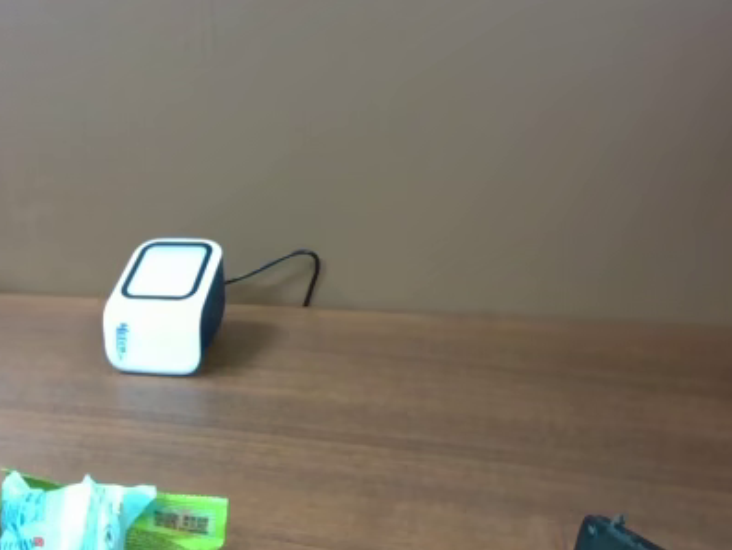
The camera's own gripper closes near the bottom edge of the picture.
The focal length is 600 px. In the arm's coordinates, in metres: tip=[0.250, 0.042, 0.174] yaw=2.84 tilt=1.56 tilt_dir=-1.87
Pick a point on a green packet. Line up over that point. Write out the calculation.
Green packet: at (176, 530)
Spot straight below the gripper: below the image
Gap right in the image ≈ -0.067 m
Gap up in the image ≈ 0.174 m
Image right, in the arm's axes = (cos(yaw), sin(yaw)) = (cos(2.84), sin(2.84)) = (-0.955, 0.297)
Image up, in the arm's axes = (-sin(yaw), cos(yaw)) = (-0.297, -0.955)
Move = gap right · image right + gap up · image up = -0.067 · (-0.955, 0.297) + 0.174 · (-0.297, -0.955) = (0.012, -0.186) m
Goal = tip + move = (0.250, 0.042) + (0.012, -0.186) = (0.262, -0.144) m
Distance to move = √(0.012² + (-0.186)²) = 0.186 m
Lined up already (within 0.02 m)? 0.186 ≥ 0.02, so no
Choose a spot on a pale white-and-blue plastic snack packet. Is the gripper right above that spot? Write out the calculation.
Pale white-and-blue plastic snack packet: at (65, 525)
Spot straight below the gripper: below the image
Gap right in the image ≈ -0.112 m
Gap up in the image ≈ 0.147 m
Image right, in the arm's axes = (cos(yaw), sin(yaw)) = (cos(2.84), sin(2.84)) = (-0.955, 0.297)
Image up, in the arm's axes = (-sin(yaw), cos(yaw)) = (-0.297, -0.955)
Move = gap right · image right + gap up · image up = -0.112 · (-0.955, 0.297) + 0.147 · (-0.297, -0.955) = (0.063, -0.174) m
Goal = tip + move = (0.250, 0.042) + (0.063, -0.174) = (0.313, -0.132) m
Distance to move = √(0.063² + (-0.174)²) = 0.185 m
Lined up (within 0.02 m)? 0.185 ≥ 0.02, so no
